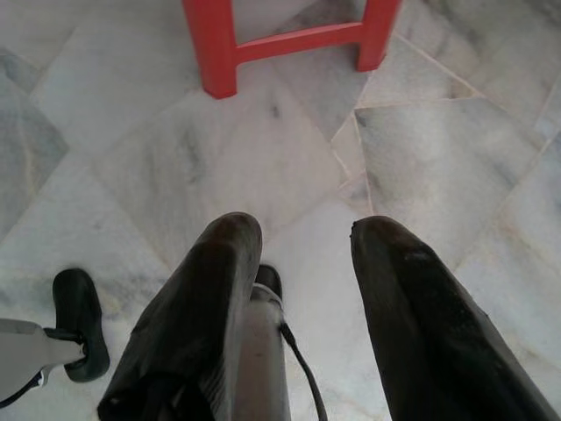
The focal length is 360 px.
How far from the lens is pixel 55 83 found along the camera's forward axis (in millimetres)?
670

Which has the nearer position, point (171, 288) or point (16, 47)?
point (171, 288)

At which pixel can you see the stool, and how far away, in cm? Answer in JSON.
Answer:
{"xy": [219, 53], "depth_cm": 52.7}

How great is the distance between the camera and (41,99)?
2.192 ft

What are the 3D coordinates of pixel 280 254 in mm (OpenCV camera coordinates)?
(1, 83, 645)

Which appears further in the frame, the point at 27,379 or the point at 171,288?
the point at 27,379

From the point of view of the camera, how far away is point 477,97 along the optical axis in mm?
669

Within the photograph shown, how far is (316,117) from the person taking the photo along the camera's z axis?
26.05 inches

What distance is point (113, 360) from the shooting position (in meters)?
0.634

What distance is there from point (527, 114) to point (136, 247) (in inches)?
30.36

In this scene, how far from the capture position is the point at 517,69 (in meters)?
0.675

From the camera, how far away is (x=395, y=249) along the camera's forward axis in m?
0.074

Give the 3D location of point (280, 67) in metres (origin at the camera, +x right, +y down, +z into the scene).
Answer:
(0.000, -0.267, 0.668)

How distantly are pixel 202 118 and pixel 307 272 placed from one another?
343mm

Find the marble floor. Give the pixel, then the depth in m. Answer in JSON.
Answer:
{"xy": [115, 122], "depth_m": 0.663}

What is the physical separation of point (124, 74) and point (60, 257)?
36.0cm

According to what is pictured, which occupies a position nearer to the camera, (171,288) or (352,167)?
(171,288)

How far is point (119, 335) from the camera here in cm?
63.5

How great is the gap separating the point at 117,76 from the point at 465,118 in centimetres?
66.1
